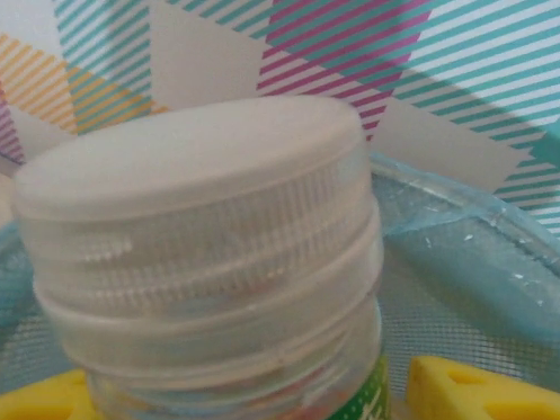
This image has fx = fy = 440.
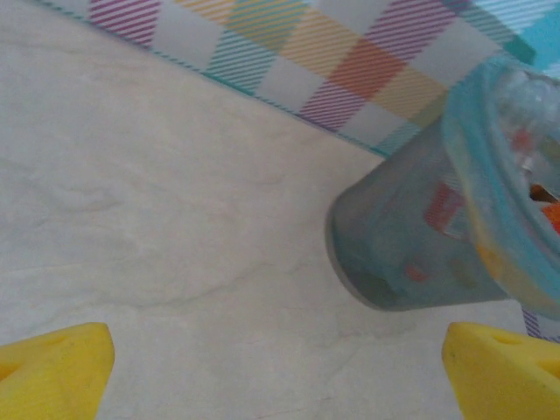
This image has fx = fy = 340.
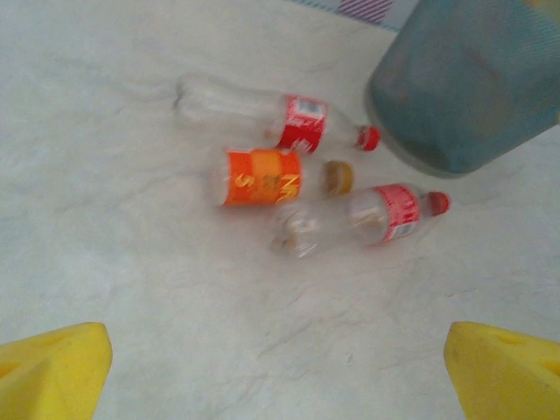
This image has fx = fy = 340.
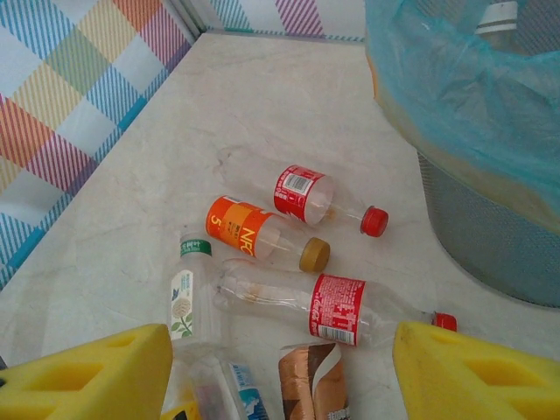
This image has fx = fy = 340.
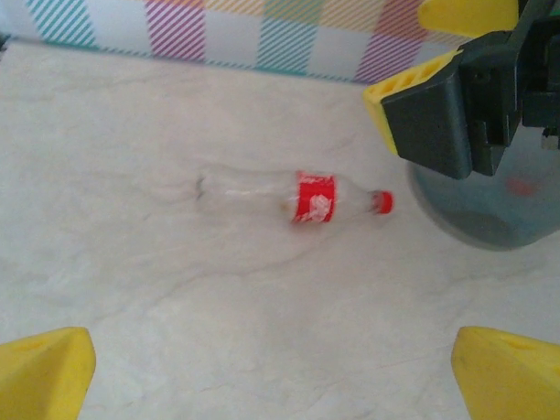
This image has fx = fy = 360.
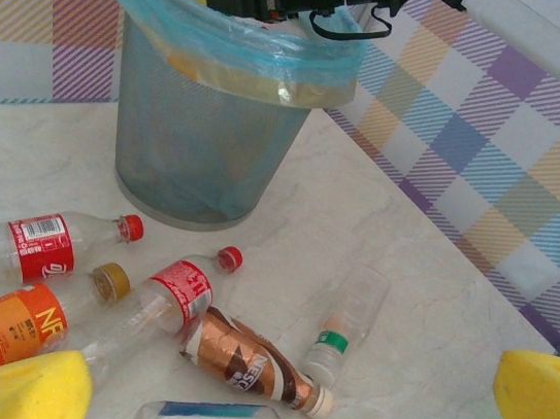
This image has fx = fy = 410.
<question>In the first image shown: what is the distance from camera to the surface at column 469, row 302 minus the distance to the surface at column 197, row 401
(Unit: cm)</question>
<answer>14.8cm.</answer>
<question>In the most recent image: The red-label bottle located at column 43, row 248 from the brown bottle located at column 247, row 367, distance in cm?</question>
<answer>22.4cm.</answer>
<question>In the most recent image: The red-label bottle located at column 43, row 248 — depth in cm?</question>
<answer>38.3cm.</answer>
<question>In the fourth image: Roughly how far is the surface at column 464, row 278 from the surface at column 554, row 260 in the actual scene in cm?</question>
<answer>14.3cm.</answer>
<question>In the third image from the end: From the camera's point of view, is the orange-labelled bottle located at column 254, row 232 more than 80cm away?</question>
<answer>No.</answer>
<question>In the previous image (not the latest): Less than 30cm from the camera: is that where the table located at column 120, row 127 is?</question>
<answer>No.</answer>
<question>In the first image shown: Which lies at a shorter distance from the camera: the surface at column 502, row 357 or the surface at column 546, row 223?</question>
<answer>The surface at column 502, row 357.</answer>
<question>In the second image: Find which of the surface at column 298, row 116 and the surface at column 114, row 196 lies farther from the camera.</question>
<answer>The surface at column 298, row 116.</answer>
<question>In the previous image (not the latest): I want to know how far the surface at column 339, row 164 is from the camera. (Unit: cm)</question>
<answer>52.5cm.</answer>
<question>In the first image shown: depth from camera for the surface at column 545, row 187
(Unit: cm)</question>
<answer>27.6cm.</answer>
